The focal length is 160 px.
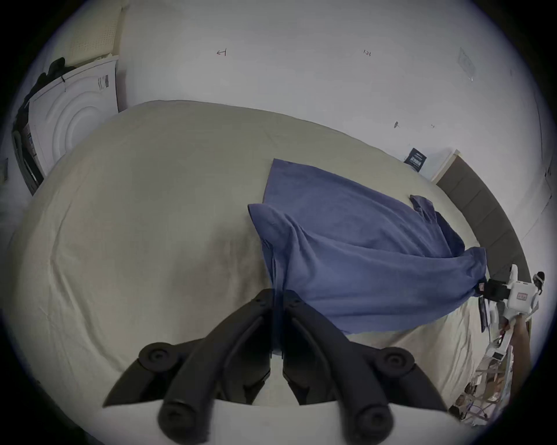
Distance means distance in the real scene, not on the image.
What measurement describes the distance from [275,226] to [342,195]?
16.8 cm

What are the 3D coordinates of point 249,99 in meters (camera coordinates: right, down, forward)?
(-0.143, -0.601, 0.641)

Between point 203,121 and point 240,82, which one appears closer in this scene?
point 203,121

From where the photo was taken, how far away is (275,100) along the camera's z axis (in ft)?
2.13

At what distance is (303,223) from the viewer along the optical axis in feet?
0.76

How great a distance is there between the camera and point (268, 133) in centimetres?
44.7

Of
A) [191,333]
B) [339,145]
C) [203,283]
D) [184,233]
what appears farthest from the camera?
[339,145]

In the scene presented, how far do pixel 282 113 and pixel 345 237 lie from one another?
735mm

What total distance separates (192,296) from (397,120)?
112.8 centimetres

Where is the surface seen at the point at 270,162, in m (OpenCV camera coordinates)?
(-0.018, -0.130, 0.336)

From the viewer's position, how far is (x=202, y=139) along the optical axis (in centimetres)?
34.4

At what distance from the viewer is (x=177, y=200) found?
216 millimetres

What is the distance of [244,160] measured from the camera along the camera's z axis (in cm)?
31.8

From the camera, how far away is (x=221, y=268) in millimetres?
176

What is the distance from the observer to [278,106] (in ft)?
2.21

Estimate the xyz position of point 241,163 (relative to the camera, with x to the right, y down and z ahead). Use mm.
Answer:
(-74, -118, 308)

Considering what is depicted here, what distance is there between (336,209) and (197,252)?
0.22 metres

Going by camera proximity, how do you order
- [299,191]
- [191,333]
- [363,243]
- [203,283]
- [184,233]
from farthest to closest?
[299,191], [363,243], [184,233], [203,283], [191,333]

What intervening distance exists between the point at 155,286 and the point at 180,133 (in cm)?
39.7

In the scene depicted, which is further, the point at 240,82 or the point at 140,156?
the point at 240,82

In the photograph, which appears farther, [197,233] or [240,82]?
[240,82]

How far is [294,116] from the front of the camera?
2.322 feet

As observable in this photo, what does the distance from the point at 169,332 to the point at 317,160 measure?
0.45 meters
